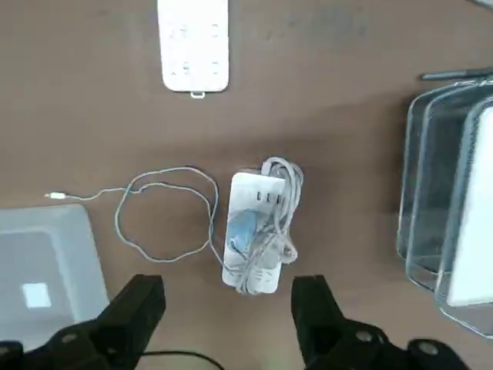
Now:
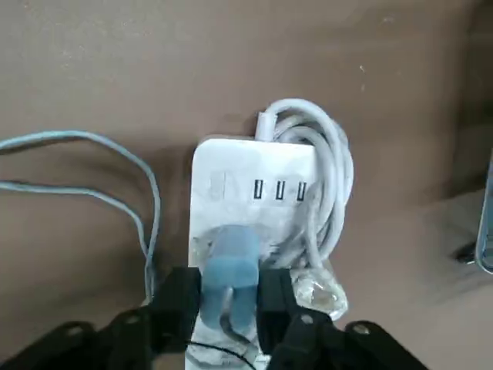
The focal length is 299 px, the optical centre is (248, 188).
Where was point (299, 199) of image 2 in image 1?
[277, 203]
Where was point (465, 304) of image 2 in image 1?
[414, 289]
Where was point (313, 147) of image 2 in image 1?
[284, 180]
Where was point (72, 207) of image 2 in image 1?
[183, 194]
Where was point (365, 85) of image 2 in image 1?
[328, 147]
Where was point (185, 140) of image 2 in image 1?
[231, 170]
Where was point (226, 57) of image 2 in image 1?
[252, 135]
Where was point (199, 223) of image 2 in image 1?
[232, 207]
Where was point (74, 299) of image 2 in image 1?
[179, 233]
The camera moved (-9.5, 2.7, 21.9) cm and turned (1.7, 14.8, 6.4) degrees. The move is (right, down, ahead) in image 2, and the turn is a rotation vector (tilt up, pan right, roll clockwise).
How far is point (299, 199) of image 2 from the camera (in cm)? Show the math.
Match in image 1: (277, 203)
Lens distortion: small
Corrected for the turn = (277, 203) rotated by (-1.7, -14.8, -6.4) degrees = (201, 213)
Shift in x = 201 - 299 = -98 px
Pixels from centre = 201 - 248 = -47 px
Depth = (focal length × move right - pixels from centre × move ahead) / shift = (299 × (-9.5) - (-47) × 21.9) / (-98) = (-2840.5 - (-1029.3)) / (-98) = -1811.2 / (-98) = 18.5 cm
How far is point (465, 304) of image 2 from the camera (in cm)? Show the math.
Match in image 1: (414, 289)
Lens distortion: small
Corrected for the turn = (414, 289) rotated by (-1.7, -14.8, -6.4) degrees = (334, 275)
Shift in x = 334 - 465 = -131 px
Pixels from centre = 334 - 248 = 86 px
Depth = (focal length × move right - pixels from centre × move ahead) / shift = (299 × (-9.5) - 86 × 21.9) / (-131) = (-2840.5 - 1883.4) / (-131) = -4723.9 / (-131) = 36.1 cm
